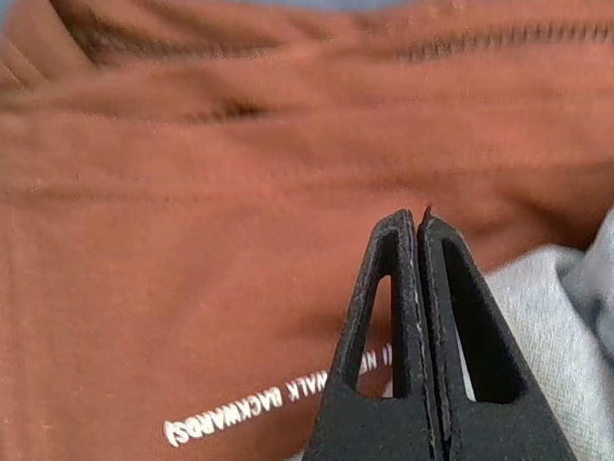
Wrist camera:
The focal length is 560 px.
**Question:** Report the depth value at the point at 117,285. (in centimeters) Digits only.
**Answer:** 16.5

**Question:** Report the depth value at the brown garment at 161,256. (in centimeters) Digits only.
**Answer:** 16.7

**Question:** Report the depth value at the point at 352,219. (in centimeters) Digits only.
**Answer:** 16.8

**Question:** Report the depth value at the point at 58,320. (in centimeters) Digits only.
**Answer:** 16.3

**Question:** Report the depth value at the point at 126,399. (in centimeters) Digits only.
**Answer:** 15.9

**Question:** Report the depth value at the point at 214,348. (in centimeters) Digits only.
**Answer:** 15.9

